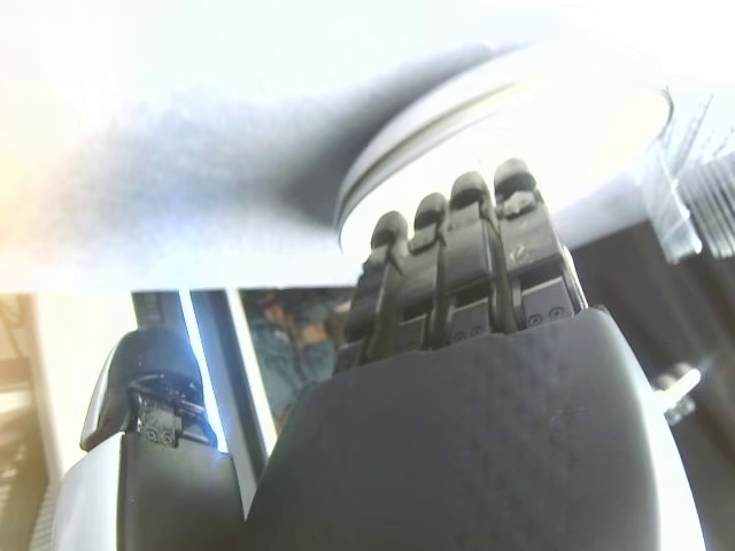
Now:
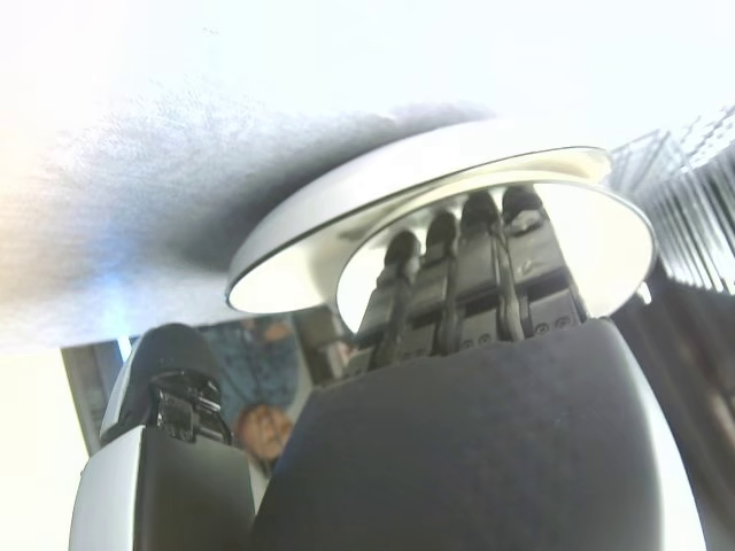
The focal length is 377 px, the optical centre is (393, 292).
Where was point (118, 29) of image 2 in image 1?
out of view
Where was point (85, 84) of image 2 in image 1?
out of view
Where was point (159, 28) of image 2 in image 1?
out of view
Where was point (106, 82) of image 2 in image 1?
out of view
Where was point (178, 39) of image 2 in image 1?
out of view
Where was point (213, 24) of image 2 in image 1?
out of view
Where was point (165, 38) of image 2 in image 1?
out of view
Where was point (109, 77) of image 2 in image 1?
out of view
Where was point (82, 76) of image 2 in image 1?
out of view
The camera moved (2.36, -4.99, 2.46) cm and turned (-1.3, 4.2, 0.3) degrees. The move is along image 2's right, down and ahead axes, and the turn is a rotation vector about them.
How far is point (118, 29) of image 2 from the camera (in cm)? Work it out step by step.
In image 1: out of view, so can't triangulate
Estimated depth ≈ 6.5 cm
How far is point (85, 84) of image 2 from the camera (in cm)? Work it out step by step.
In image 1: out of view, so can't triangulate
Estimated depth ≈ 7.2 cm
